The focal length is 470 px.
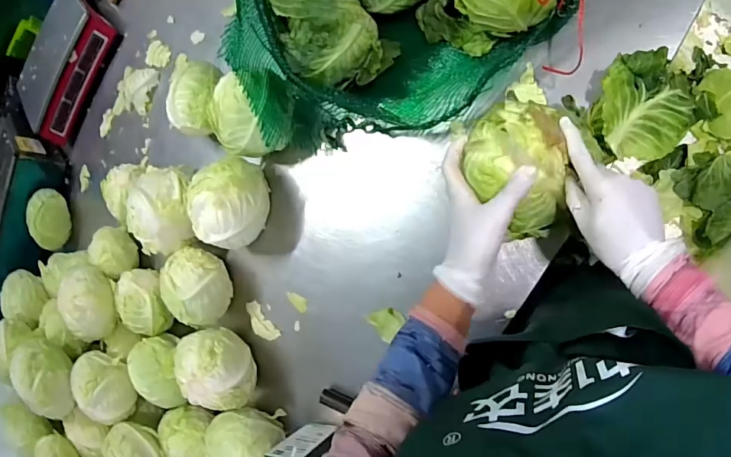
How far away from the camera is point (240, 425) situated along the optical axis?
636 millimetres

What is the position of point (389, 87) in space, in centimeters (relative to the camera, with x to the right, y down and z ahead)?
(2.9, -19.2, 62.7)

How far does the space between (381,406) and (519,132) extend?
0.880ft

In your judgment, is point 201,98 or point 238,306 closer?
point 201,98

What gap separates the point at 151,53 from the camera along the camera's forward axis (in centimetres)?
83.6

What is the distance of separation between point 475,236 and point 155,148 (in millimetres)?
691

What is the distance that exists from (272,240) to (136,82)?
45.6cm

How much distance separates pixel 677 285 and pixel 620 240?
6.2cm

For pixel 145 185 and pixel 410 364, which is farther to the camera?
pixel 145 185

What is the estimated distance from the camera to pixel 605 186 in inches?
14.04

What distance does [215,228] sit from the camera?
62.1 centimetres

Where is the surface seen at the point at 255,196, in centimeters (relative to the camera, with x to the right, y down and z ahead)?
(-15.4, -4.0, 64.2)

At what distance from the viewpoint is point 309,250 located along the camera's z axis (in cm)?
69.0

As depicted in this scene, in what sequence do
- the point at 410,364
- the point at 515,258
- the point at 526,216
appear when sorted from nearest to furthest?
the point at 410,364 → the point at 526,216 → the point at 515,258

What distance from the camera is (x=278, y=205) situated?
2.315ft

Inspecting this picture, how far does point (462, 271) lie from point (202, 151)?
21.53 inches

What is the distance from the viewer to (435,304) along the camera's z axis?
416mm

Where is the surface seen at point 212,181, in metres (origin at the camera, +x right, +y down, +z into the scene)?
(-0.208, -0.055, 0.607)

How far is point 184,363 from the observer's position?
0.624 metres

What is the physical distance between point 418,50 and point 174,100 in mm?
382

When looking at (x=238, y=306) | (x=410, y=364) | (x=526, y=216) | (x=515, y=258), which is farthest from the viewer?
(x=238, y=306)

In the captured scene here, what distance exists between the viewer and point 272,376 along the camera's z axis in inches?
28.26

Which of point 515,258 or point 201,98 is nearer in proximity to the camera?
point 515,258
